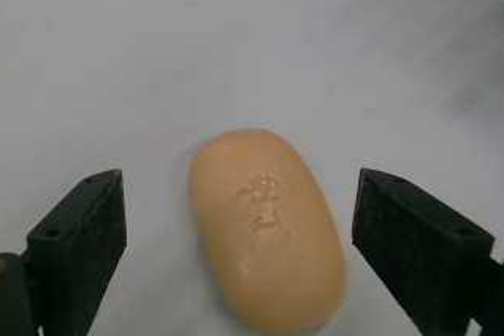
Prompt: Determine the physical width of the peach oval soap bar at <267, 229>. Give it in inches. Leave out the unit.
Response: 2.1

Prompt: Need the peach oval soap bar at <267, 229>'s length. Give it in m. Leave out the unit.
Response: 0.089

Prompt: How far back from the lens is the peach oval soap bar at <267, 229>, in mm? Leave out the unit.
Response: 135

